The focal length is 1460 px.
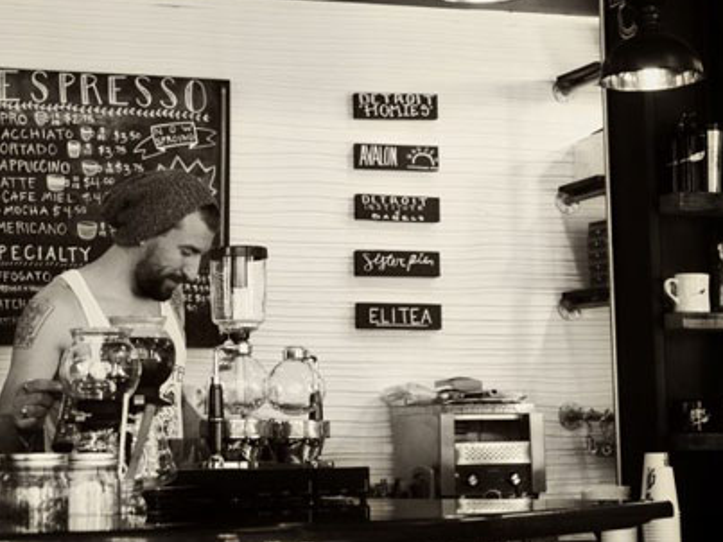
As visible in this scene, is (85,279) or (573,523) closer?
(573,523)

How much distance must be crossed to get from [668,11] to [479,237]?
59.8 inches

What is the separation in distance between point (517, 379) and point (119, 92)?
2.15 metres

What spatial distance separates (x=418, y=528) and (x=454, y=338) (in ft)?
13.6

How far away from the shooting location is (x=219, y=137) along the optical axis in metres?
6.17

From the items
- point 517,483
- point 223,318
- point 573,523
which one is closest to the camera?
point 573,523

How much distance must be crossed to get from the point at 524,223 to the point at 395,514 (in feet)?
13.3

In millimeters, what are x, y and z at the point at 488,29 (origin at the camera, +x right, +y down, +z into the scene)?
(581, -1101, 6651)

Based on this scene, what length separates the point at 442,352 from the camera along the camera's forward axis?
6.44 meters

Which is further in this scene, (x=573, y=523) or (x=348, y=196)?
(x=348, y=196)

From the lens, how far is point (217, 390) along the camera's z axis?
10.0 feet

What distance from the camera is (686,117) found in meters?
5.21

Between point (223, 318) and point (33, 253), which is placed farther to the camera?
point (33, 253)

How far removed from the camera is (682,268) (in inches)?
208

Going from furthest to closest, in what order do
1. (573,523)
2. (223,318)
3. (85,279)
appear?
(85,279), (223,318), (573,523)

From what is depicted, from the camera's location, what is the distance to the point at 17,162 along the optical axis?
19.4 ft

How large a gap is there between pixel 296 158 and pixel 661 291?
5.99 ft

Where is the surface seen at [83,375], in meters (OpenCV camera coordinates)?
(-0.48, 0.18, 2.50)

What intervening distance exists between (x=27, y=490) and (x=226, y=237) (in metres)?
3.84

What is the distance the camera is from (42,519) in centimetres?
232

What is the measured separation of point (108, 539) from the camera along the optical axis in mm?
2049

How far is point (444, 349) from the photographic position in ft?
21.1

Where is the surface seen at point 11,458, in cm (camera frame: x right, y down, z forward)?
(-57, 30, 237)
